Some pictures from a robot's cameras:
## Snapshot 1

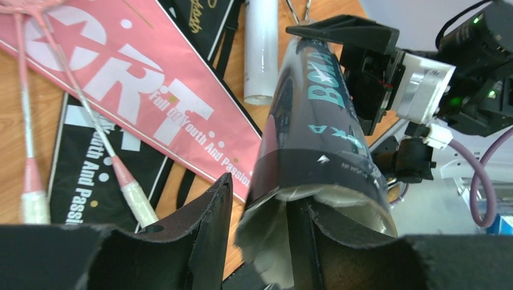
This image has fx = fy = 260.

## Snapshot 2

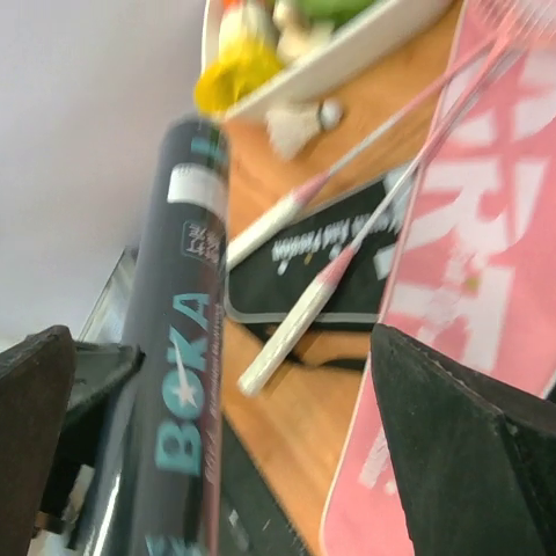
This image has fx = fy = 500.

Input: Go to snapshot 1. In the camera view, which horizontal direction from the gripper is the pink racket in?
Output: Left.
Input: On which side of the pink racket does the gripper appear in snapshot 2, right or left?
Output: Left.
